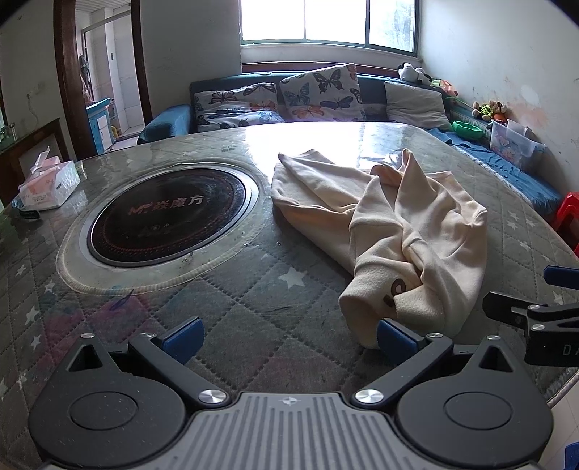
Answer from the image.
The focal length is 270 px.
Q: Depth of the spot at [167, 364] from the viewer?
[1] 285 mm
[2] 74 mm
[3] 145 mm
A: 2
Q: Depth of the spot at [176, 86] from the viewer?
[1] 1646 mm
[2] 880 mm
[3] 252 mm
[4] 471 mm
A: 1
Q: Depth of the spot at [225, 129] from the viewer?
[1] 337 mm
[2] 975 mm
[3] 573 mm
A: 3
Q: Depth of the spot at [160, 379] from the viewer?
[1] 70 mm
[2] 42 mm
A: 1
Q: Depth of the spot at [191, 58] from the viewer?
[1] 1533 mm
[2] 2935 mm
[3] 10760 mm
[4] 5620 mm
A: 1
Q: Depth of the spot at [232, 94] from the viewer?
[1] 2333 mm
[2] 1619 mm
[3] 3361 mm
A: 2
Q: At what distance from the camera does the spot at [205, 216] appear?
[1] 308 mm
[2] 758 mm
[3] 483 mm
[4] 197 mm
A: 1
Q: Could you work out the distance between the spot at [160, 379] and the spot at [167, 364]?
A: 6 mm
